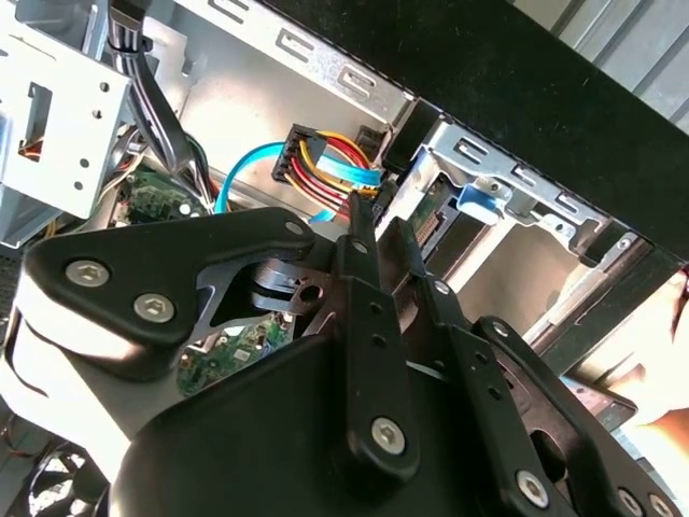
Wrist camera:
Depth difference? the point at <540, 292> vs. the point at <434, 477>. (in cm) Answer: 15.8 centimeters
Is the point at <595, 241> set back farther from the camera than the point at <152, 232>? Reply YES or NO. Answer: YES
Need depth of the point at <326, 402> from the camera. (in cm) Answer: 7.3 centimeters
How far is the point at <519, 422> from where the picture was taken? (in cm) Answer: 8.0 centimeters
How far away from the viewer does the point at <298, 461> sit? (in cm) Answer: 6.2 centimeters
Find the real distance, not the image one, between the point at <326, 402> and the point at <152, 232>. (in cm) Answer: 4.8 centimeters
